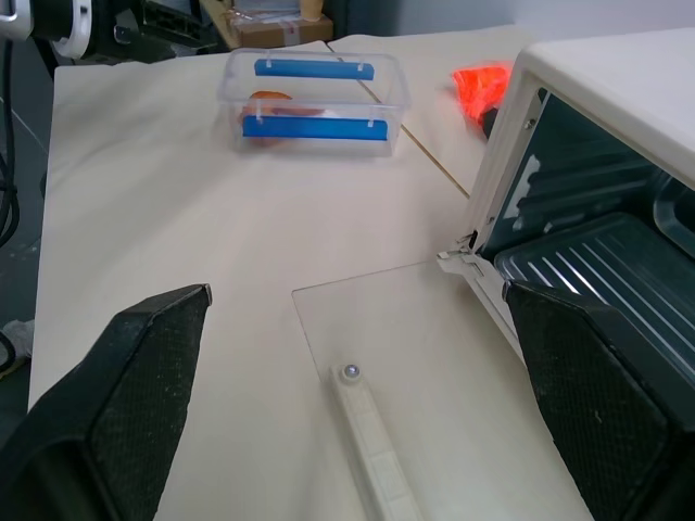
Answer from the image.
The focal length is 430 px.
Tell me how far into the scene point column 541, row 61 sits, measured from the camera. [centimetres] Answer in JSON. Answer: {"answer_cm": 22.3}
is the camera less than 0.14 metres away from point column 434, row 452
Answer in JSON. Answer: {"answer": false}
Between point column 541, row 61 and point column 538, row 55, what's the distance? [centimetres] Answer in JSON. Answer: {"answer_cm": 0.4}
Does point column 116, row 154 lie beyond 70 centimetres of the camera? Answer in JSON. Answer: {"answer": false}
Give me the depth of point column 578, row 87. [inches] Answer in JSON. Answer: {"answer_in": 8.1}
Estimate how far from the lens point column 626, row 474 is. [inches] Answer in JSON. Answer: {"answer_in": 2.4}
